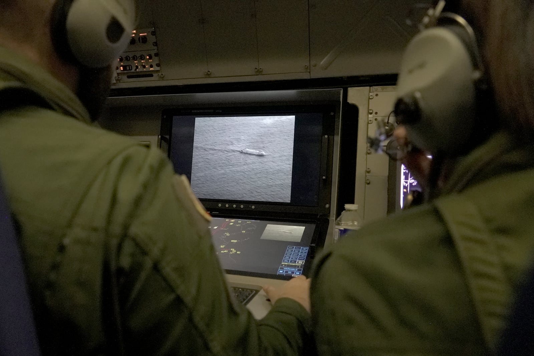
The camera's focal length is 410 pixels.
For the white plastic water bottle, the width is 2.1 inches.
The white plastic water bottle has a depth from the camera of 37.9 inches.
